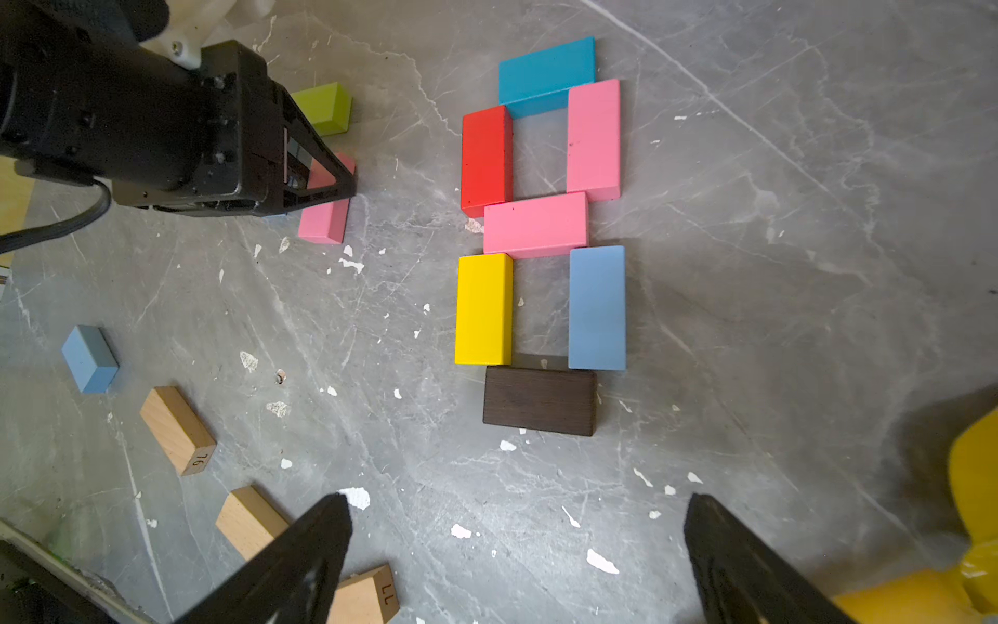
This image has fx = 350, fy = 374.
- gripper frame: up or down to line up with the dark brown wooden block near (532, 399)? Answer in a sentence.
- To aim directly at the dark brown wooden block near (532, 399), the end effector must shift, in its own frame, down.
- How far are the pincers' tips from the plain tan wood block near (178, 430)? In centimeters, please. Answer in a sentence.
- Measured at the fingertips, my distance to the plain tan wood block near (178, 430) is 30.4 cm.
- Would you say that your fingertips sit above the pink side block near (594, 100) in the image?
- No.
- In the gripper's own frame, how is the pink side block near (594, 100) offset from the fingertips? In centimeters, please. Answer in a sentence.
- In the tool frame, the offset from the fingertips to the pink side block near (594, 100) is 4.6 cm to the right, 9.9 cm up and 16.4 cm forward.
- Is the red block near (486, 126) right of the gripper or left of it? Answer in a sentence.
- Aligning the TCP with the red block near (486, 126) requires a shift to the left.
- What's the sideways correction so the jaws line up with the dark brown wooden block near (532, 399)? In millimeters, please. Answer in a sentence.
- The arm's lateral step to align the jaws with the dark brown wooden block near (532, 399) is 11 mm to the right.
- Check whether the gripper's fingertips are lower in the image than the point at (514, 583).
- No.
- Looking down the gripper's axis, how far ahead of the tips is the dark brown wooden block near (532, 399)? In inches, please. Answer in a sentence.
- The gripper's remaining advance to be level with the dark brown wooden block near (532, 399) is 3.3 in.
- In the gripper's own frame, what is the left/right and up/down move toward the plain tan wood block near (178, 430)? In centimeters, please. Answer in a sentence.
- To line the gripper up with the plain tan wood block near (178, 430) in its own frame, it should move 25.2 cm to the left and 10.3 cm down.
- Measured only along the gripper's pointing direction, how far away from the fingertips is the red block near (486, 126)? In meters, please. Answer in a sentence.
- The remaining forward travel before the fingers are even with the red block near (486, 126) is 0.179 m.
